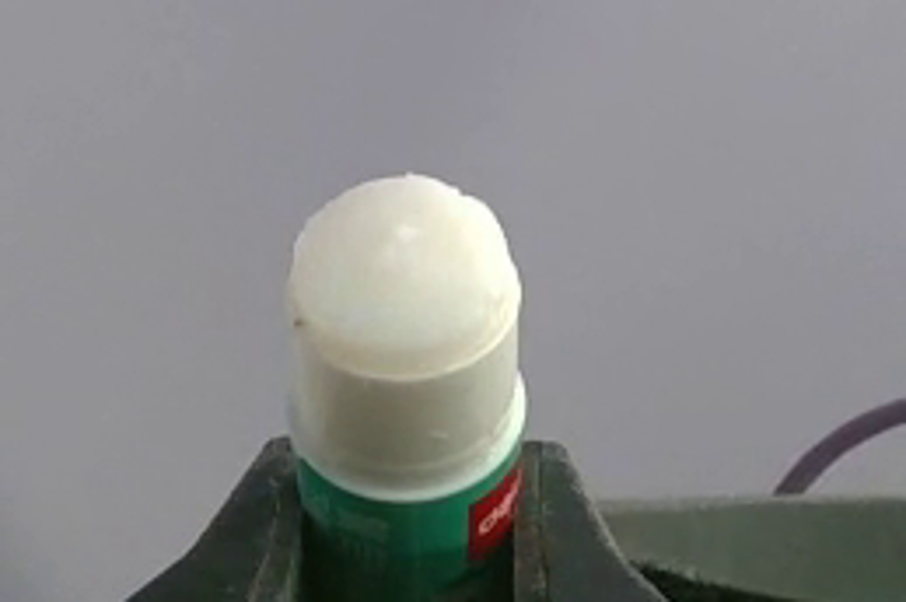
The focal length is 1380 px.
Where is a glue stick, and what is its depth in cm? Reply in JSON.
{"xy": [400, 271], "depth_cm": 10.3}
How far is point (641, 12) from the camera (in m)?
0.733
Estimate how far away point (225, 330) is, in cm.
78.2
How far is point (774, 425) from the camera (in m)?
0.786
